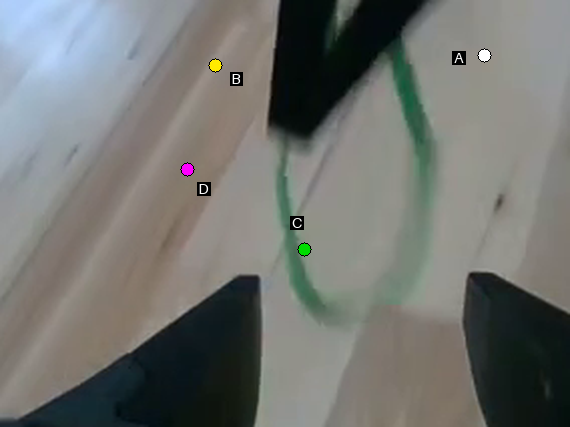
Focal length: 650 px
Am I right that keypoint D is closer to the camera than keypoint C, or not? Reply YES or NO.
NO.
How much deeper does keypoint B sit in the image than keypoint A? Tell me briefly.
Keypoint B is farther from the camera than keypoint A by 6.1 cm.
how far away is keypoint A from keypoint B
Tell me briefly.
Keypoint B and keypoint A sit about 13.9 cm from each other.
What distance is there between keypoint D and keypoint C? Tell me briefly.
The distance of keypoint D from keypoint C is about 7.9 cm.
